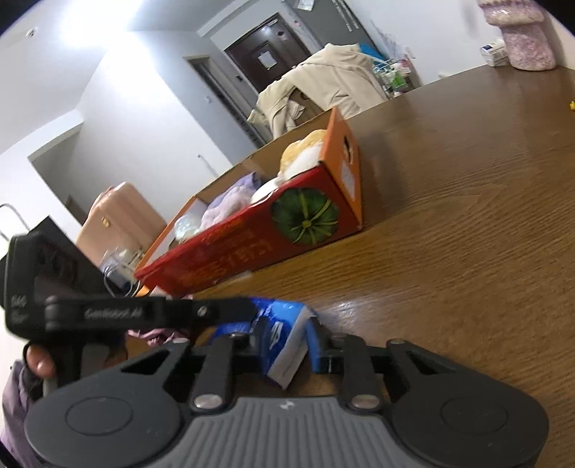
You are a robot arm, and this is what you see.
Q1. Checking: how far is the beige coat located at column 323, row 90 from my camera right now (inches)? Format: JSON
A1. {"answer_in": 35.0}

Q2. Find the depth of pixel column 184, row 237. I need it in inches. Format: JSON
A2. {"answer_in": 15.9}

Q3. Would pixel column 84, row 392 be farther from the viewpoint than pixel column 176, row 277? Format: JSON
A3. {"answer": false}

